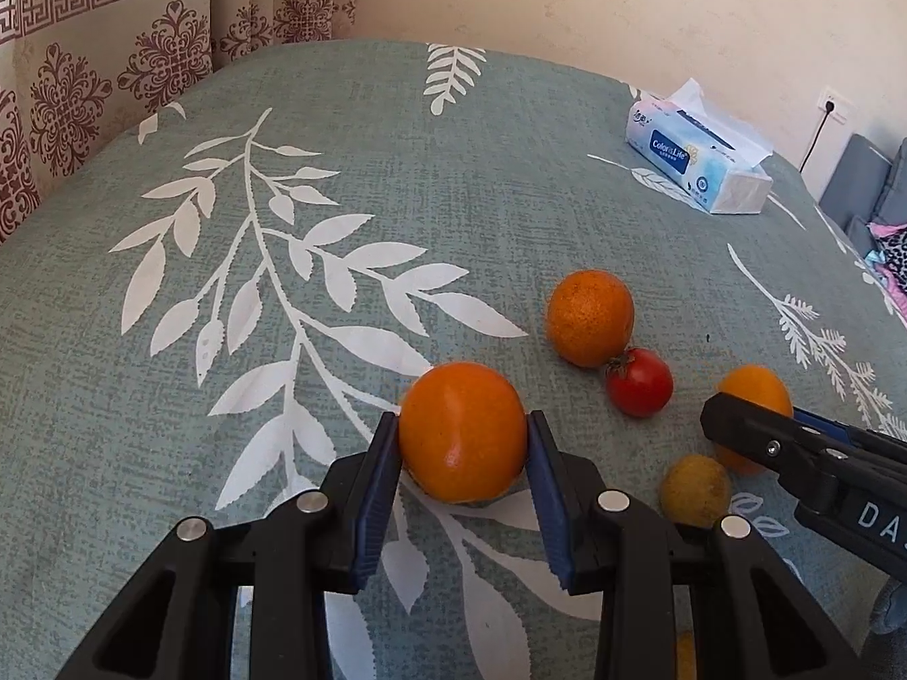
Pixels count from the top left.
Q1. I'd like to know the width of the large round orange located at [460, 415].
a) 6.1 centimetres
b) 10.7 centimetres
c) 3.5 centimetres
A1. c

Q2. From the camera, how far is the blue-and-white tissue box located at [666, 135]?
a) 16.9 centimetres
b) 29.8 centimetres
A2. b

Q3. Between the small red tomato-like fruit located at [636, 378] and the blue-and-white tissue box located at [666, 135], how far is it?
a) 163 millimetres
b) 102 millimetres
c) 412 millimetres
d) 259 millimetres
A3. d

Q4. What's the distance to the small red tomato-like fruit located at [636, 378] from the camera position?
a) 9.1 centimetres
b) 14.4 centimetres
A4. b

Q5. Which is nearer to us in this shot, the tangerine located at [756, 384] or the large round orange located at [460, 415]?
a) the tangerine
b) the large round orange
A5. b

